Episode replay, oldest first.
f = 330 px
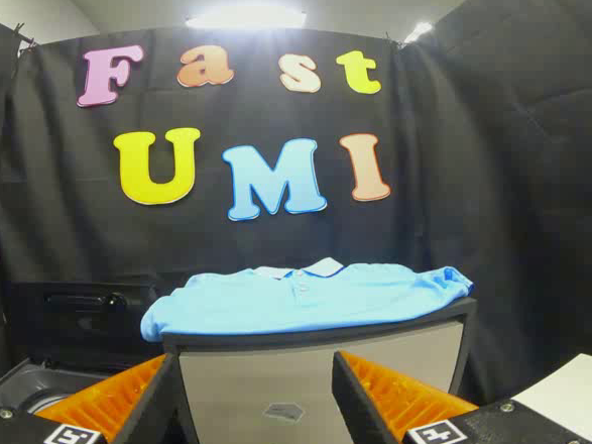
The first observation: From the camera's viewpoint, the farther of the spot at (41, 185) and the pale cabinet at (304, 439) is the spot at (41, 185).
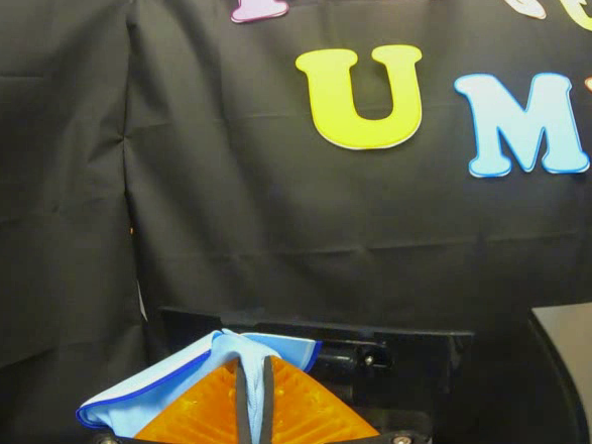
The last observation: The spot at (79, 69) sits 638 millimeters from the camera.
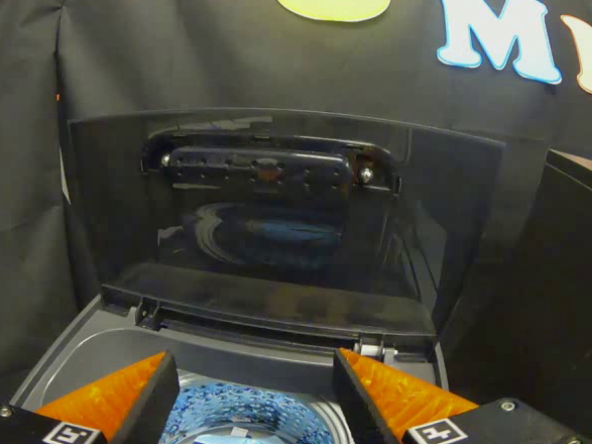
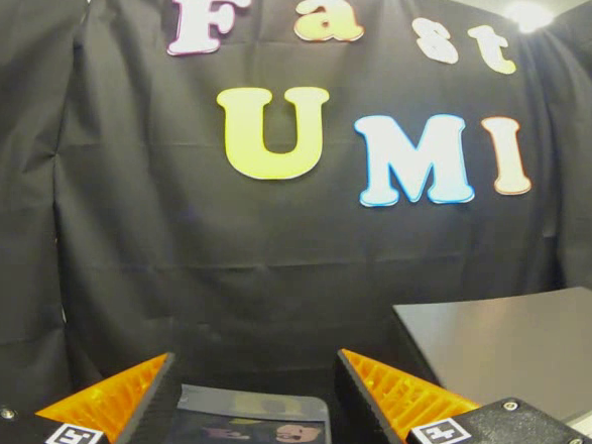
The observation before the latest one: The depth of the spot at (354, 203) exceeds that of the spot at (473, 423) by 181 millimeters.
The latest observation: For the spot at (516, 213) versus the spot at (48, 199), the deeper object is the spot at (516, 213).
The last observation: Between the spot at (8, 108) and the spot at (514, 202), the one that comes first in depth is the spot at (8, 108).
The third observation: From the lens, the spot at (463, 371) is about 871 millimeters away.
